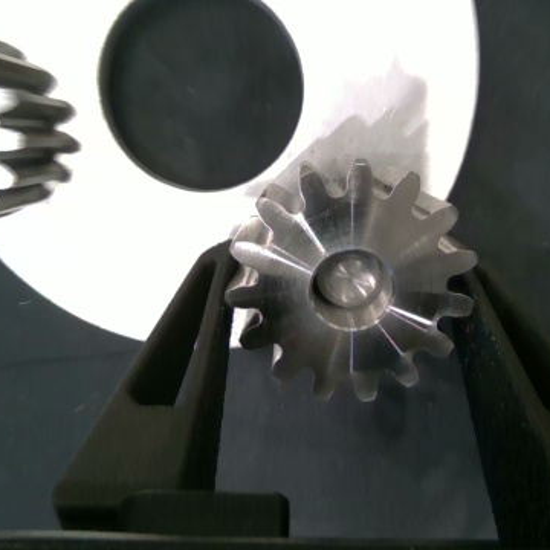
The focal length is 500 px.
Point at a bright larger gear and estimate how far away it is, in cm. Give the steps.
Position in the image: (347, 252)
Endpoints: (344, 379), (359, 161)
Size in the image = √((359 - 344)² + (379 - 161)²) = 219 px
Actual size ≈ 4.4 cm
Distance = focal length · actual size / size in the image = 500 · 4.4 / 219 = 10.0 cm
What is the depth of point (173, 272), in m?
0.137
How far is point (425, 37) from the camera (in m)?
0.126
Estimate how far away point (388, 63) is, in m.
0.127
